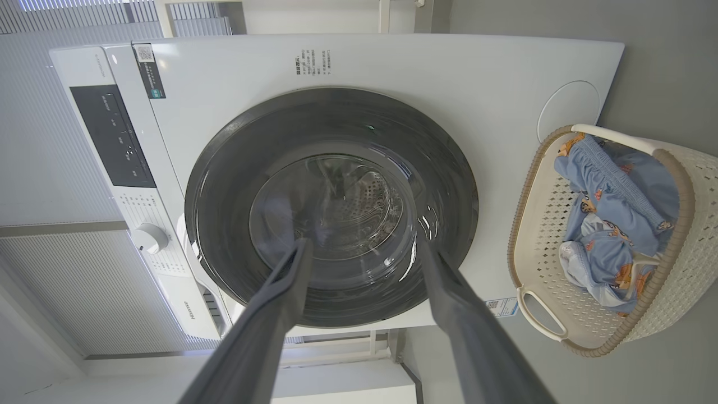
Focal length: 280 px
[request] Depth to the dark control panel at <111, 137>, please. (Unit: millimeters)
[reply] 370
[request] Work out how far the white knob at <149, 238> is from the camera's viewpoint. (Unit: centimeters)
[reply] 44.6
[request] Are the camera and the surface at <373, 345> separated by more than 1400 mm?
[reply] Yes
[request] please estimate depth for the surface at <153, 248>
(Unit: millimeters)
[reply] 456
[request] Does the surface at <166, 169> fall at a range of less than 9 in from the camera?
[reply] No
